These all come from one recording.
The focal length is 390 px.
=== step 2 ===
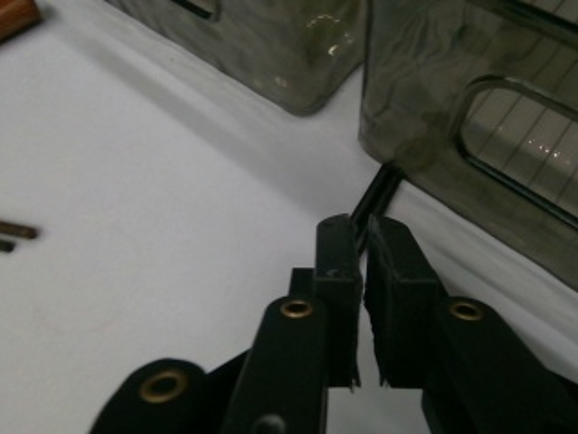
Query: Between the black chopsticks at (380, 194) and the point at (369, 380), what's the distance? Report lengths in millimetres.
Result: 62 millimeters
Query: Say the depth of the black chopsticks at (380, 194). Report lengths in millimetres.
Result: 139 millimeters
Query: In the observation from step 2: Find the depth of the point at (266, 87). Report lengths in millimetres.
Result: 155 millimeters
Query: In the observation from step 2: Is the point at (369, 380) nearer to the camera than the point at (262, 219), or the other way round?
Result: The point at (369, 380)
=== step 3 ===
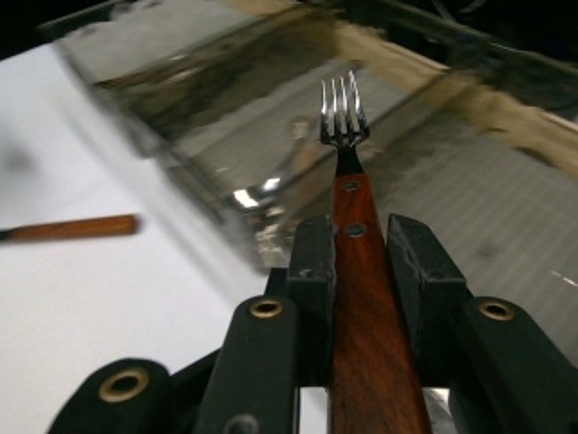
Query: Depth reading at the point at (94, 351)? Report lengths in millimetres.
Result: 266 millimeters
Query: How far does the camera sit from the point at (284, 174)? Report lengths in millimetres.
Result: 343 millimeters
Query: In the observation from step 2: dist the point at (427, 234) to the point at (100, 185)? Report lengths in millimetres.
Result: 124 millimeters
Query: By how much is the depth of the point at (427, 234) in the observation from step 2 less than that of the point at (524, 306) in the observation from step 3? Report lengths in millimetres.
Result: 114 millimeters
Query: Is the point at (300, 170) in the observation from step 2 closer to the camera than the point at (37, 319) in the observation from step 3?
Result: Yes
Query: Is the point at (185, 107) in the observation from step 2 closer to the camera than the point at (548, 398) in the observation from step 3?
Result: No
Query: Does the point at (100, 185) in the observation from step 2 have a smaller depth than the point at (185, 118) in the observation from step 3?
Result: Yes
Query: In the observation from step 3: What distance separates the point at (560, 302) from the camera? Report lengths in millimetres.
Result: 244 millimeters
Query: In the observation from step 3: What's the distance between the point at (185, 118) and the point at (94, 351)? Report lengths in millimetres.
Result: 212 millimeters
